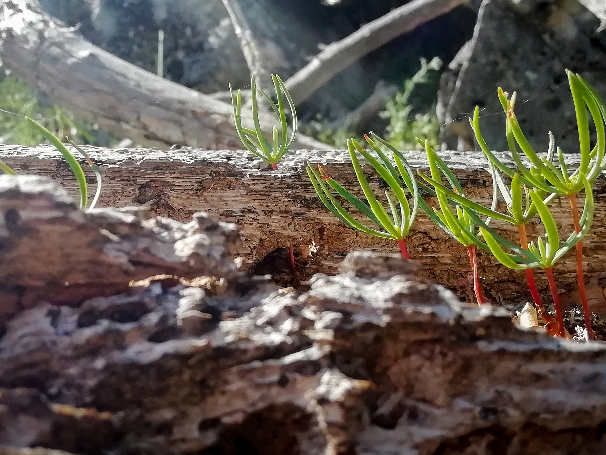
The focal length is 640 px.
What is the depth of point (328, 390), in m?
0.11
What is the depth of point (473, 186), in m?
0.23
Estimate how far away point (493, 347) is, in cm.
11.9
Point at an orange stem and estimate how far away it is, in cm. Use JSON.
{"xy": [580, 268], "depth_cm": 17.2}
